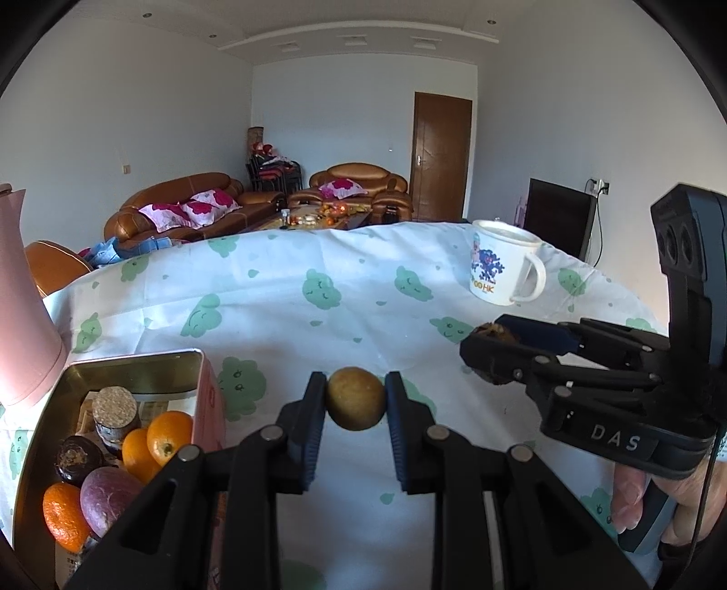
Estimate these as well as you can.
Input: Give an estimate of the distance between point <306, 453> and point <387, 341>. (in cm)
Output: 19.6cm.
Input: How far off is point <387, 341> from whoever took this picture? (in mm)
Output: 263mm.
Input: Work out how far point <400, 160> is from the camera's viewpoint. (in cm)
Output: 365.6cm.
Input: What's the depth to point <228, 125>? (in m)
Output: 3.020m.
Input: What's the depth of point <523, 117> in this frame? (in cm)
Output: 180.0cm.
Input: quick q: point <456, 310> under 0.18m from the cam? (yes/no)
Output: No.
